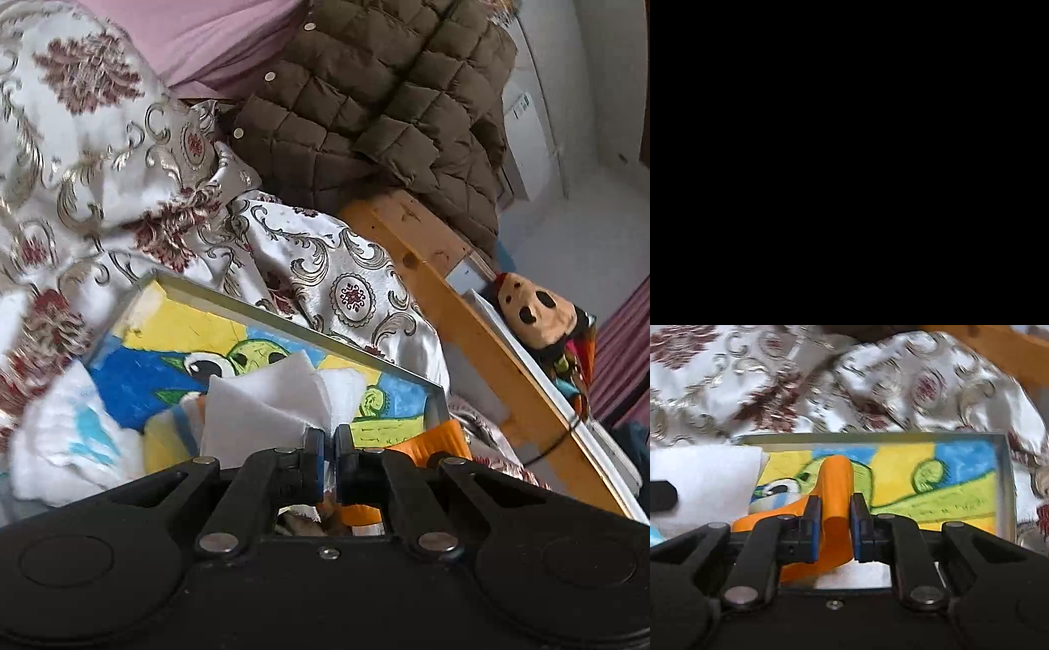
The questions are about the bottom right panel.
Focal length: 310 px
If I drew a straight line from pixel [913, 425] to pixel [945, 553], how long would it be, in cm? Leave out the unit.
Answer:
35.0
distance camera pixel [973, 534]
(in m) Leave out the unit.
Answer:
0.086
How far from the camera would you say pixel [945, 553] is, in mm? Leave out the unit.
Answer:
86
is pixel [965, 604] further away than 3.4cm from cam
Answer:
Yep.
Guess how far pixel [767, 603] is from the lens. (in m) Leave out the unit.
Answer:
0.061
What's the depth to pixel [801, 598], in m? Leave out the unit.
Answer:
0.064
